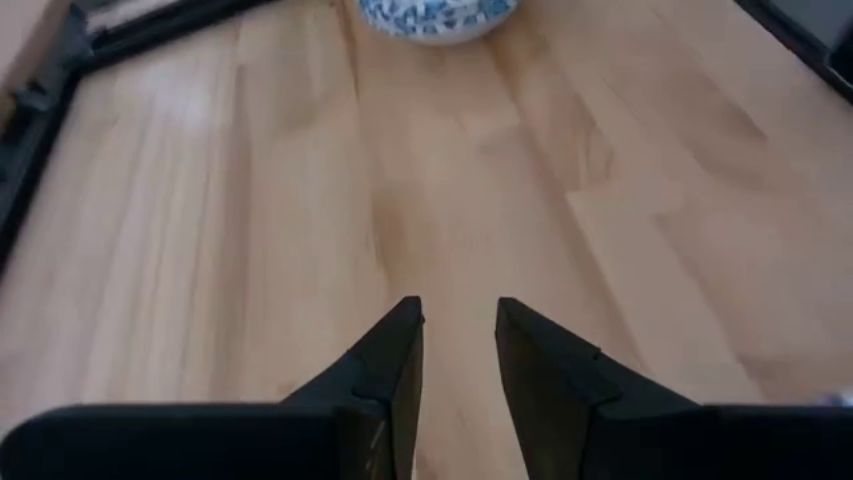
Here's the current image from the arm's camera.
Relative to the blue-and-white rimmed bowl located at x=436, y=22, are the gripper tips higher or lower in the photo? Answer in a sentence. In the photo, the gripper tips appear lower than the blue-and-white rimmed bowl located at x=436, y=22.
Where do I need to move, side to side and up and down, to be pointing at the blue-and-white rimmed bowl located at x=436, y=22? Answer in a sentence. The sideways and vertical offset from the gripper's axis to the blue-and-white rimmed bowl is 0.6 cm to the left and 11.0 cm up.
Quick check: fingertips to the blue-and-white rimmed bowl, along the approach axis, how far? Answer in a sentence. In the pointing direction, the distance still to close between the jaws and the blue-and-white rimmed bowl is 32.2 cm.
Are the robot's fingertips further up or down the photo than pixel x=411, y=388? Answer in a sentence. In the photo, the robot's fingertips appear further up.
